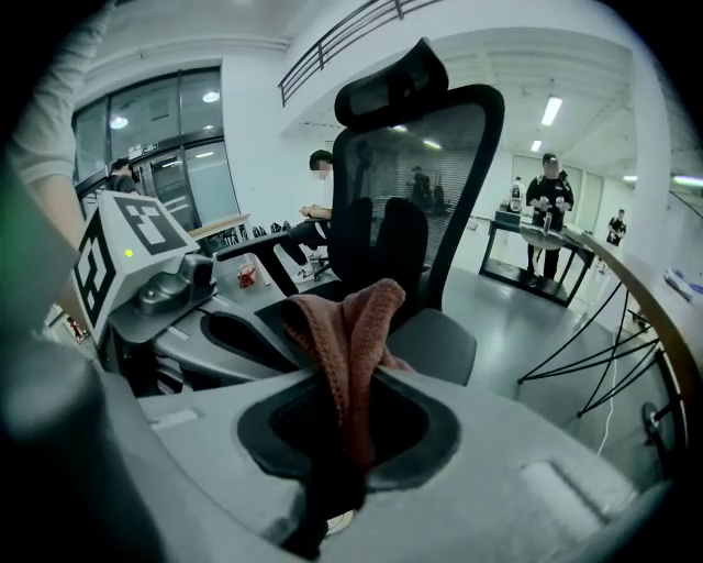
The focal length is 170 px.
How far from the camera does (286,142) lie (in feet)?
9.455

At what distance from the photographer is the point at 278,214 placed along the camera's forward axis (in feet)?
11.293

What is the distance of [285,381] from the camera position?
0.073 meters

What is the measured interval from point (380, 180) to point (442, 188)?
0.166 metres

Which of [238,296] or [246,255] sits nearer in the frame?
[238,296]

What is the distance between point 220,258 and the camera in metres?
0.400

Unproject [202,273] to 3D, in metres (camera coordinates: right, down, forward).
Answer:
(-0.121, -0.009, 0.106)

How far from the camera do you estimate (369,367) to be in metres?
0.086

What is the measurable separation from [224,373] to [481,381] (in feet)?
3.215

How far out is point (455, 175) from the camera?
0.817ft

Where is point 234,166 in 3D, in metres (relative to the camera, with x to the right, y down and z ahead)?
(-2.392, -2.357, 2.488)

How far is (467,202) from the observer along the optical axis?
24.1cm

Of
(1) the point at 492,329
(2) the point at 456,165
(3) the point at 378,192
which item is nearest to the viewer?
(2) the point at 456,165

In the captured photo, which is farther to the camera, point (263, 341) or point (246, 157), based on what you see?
point (246, 157)

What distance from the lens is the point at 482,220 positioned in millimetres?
4401

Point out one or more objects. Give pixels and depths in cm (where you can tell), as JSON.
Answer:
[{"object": "office chair", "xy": [417, 197], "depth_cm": 31.7}, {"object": "cloth", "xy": [346, 331]}]

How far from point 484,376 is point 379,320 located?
94.3 centimetres

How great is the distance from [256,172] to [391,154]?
3.831 m
